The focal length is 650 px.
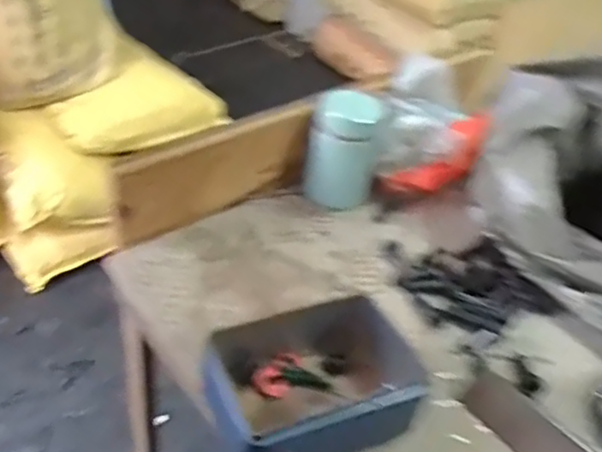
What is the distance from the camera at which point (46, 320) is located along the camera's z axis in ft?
5.376

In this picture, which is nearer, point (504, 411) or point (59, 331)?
point (504, 411)

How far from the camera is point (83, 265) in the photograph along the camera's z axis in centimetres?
175.8

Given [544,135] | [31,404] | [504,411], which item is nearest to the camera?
[504,411]

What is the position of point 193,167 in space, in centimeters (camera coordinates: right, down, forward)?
(-11.0, -6.0, 65.7)

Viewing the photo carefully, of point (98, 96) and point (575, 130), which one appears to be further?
point (98, 96)

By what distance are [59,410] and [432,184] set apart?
44.34 inches

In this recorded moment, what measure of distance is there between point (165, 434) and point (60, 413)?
9.92 inches

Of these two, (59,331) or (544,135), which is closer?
(544,135)

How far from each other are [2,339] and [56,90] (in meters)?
0.739

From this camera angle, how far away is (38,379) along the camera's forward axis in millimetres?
1508

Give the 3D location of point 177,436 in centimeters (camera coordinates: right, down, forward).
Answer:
(-28.3, 47.3, 148.8)

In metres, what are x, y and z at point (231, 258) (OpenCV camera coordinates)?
(-0.072, 0.033, 0.659)

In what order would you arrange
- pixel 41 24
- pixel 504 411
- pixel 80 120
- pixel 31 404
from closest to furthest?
1. pixel 504 411
2. pixel 31 404
3. pixel 41 24
4. pixel 80 120

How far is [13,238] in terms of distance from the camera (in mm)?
1732

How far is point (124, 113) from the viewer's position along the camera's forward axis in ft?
6.500

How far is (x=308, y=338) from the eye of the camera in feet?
1.862

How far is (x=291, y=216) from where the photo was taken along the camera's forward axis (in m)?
0.729

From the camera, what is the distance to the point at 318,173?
72.9cm

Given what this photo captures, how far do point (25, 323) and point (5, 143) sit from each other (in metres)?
0.525

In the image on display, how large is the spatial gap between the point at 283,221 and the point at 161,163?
16.3cm

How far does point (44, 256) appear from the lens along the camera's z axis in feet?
5.624

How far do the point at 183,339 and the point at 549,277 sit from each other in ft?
1.173
